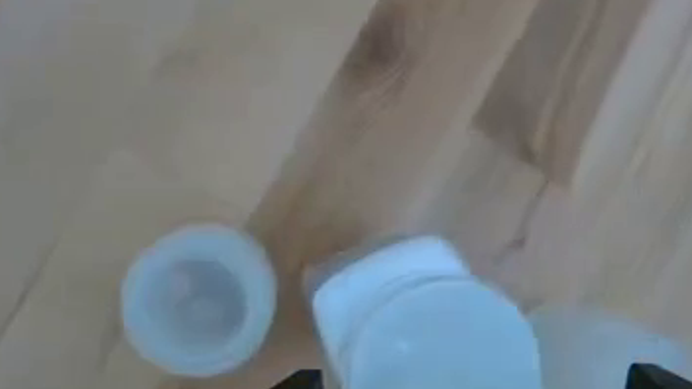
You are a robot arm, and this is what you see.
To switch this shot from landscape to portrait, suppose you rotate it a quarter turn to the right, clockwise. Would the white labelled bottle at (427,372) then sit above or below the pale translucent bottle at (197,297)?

below

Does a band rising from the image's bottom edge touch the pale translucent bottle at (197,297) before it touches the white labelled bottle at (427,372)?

no

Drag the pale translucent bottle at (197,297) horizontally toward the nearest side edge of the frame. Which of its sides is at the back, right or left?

right

